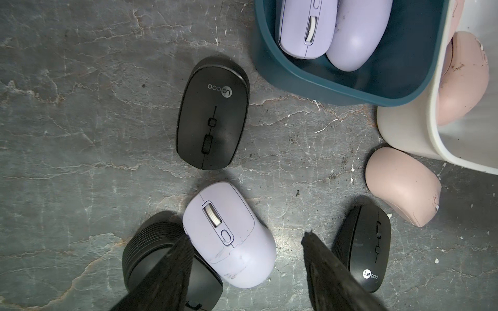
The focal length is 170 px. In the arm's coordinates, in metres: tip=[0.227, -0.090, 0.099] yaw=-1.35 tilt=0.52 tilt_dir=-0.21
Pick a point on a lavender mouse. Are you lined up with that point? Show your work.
Lavender mouse: pixel (229, 236)
Where the gripper would land: (232, 209)
Error right in the picture ≈ -0.004 m
Error up in the picture ≈ -0.021 m
Picture right, in the arm's axes = (cos(yaw), sin(yaw)) = (cos(-1.35), sin(-1.35)) = (0.219, -0.976)
Picture up, in the arm's axes = (-sin(yaw), cos(yaw)) = (0.976, 0.219)
Move = error right × picture right + error up × picture up = -0.004 × (0.219, -0.976) + (-0.021) × (0.976, 0.219) = (-0.021, -0.001) m
Target = tip + move = (0.227, -0.090) + (-0.021, -0.001) = (0.206, -0.091) m
Length of the move = √((-0.021)² + (-0.001)²) = 0.021 m
Lined up (within 0.02 m)? 0.021 ≥ 0.02, so no
